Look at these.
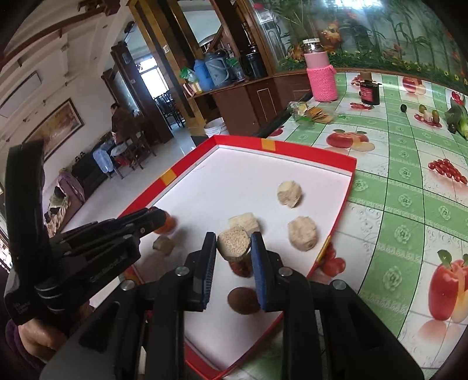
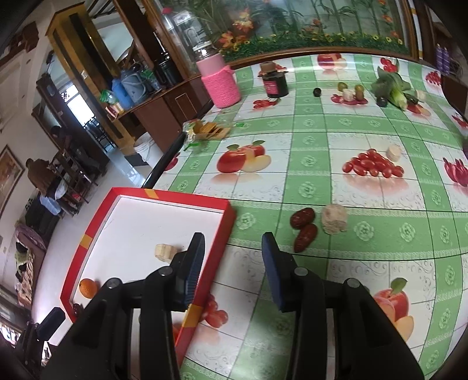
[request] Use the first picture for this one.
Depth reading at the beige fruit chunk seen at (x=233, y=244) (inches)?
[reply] 4.5 inches, roughly.
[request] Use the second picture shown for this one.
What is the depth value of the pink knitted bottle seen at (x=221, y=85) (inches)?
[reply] Around 15.1 inches.
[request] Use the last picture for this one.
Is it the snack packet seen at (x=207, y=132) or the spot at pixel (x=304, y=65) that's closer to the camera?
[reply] It's the snack packet seen at (x=207, y=132).
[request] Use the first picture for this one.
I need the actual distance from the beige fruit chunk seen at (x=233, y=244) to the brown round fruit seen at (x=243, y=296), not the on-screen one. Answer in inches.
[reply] Just about 1.9 inches.
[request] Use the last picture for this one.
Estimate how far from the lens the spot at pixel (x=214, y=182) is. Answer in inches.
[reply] Estimated at 10.4 inches.
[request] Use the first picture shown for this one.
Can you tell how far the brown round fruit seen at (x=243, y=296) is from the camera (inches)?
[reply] That's 4.9 inches.
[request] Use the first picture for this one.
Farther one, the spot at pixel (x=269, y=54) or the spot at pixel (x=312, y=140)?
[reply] The spot at pixel (x=269, y=54), it's more distant.
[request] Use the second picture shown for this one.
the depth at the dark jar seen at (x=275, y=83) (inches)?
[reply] 13.9 inches from the camera.
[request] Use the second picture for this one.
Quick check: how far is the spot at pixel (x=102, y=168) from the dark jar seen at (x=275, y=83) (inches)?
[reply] Close to 144.7 inches.
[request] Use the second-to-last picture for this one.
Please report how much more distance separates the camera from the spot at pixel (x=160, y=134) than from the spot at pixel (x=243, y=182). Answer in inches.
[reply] Around 122.4 inches deeper.
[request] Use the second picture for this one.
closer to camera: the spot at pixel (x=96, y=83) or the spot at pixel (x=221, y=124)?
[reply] Going with the spot at pixel (x=221, y=124).
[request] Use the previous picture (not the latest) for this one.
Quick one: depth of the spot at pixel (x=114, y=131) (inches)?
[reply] Maybe 93.3 inches.
